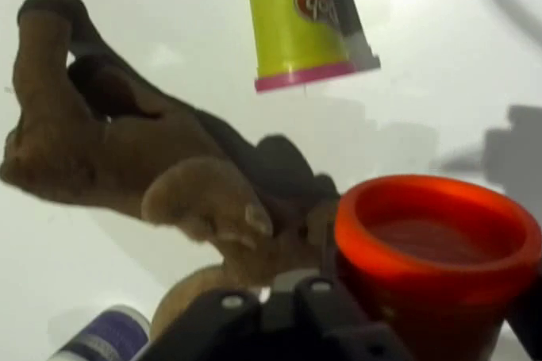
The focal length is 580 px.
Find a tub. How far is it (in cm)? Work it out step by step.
Location: (439, 282)
Edge pixels: (337, 212), (507, 310)
Apparent size = sqrt((507 - 337)^2 + (310 - 212)^2) = 196 px
Real size: about 4.7 cm
Distance = focal length * real size / apparent size = 580 * 4.7 / 196 = 13.9 cm
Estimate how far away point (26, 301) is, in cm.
44.6
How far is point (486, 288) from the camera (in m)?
0.129
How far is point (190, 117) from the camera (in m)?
0.323
